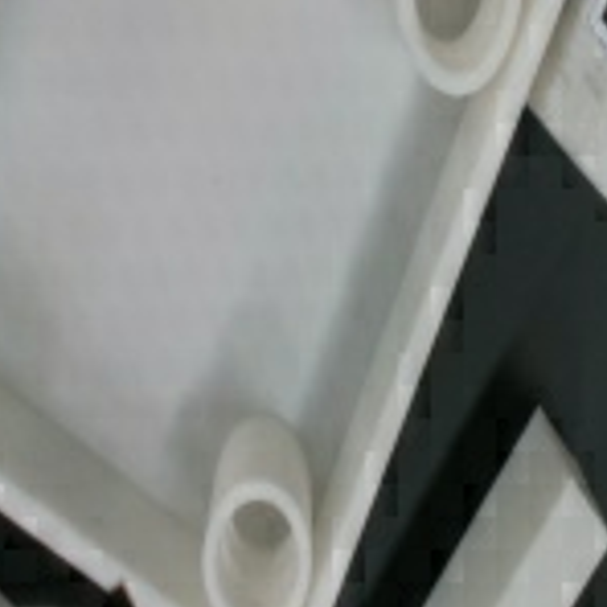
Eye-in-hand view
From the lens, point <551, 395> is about 23 centimeters away.
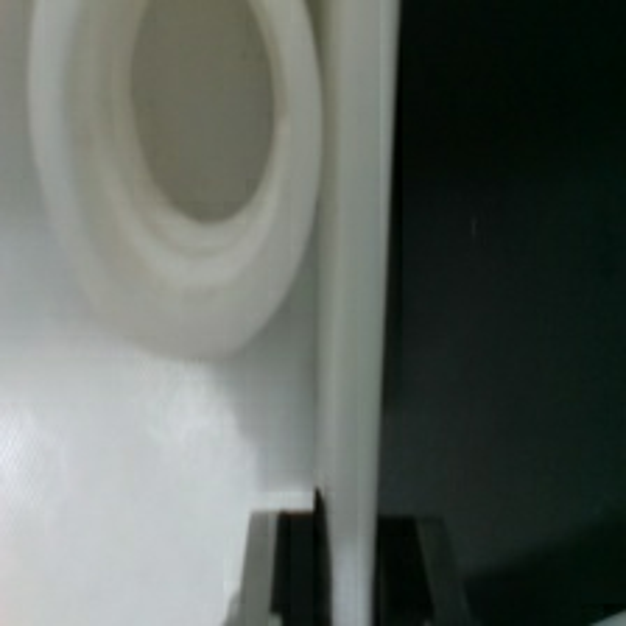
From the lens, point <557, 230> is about 10 centimeters away.
